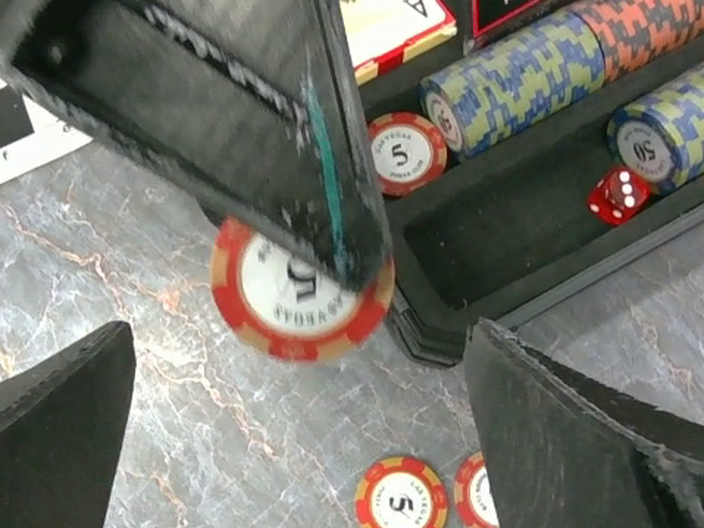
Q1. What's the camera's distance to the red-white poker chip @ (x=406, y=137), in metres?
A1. Along the camera's viewing axis, the red-white poker chip @ (x=406, y=137) is 0.279 metres out.

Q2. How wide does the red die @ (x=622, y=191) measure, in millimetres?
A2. The red die @ (x=622, y=191) is approximately 22 millimetres in width.

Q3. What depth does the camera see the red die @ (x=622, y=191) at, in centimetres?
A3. Along the camera's viewing axis, the red die @ (x=622, y=191) is 26.0 centimetres out.

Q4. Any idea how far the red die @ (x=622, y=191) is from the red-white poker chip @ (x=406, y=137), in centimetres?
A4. Between the red die @ (x=622, y=191) and the red-white poker chip @ (x=406, y=137), the distance is 9.2 centimetres.

